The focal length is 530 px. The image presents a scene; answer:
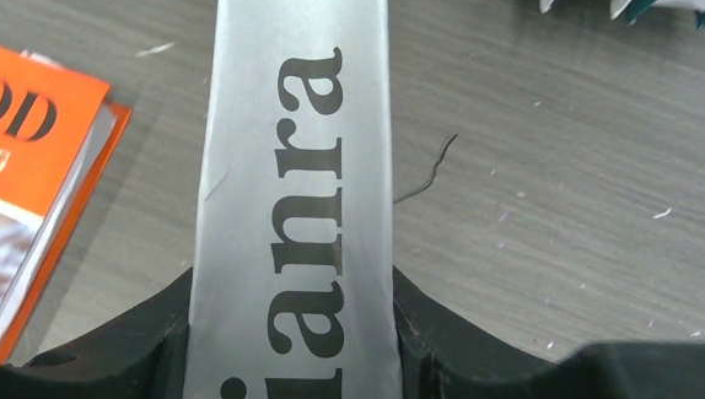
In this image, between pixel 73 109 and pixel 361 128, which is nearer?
pixel 361 128

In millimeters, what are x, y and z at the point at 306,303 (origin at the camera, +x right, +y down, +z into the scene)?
(-8, 19, 96)

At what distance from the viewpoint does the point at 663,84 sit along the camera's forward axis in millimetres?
371

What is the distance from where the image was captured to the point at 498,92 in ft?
1.179

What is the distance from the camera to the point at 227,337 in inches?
3.65

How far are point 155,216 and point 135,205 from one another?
1.5 cm

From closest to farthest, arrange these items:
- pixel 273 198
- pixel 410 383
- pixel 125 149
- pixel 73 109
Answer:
pixel 410 383
pixel 273 198
pixel 73 109
pixel 125 149

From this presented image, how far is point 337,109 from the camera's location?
0.104 m

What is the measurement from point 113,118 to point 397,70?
7.35 inches

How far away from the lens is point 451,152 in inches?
13.58

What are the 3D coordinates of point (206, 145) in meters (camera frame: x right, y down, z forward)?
(-0.028, -0.010, 0.100)

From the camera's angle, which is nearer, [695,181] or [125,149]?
[125,149]

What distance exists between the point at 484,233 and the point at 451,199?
2.9 centimetres

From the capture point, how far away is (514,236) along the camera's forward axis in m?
0.334

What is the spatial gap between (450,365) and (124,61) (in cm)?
33.6

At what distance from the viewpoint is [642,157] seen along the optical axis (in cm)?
35.6

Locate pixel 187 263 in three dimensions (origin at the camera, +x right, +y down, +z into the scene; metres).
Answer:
(-0.099, 0.038, 0.311)

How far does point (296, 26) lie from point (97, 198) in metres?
0.258

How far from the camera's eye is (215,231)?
0.318ft

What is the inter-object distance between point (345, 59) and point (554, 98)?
0.956 ft

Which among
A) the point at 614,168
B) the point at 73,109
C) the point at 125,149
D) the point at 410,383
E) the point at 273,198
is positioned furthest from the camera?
the point at 614,168

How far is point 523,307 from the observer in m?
0.323

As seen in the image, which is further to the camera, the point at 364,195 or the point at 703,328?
the point at 703,328
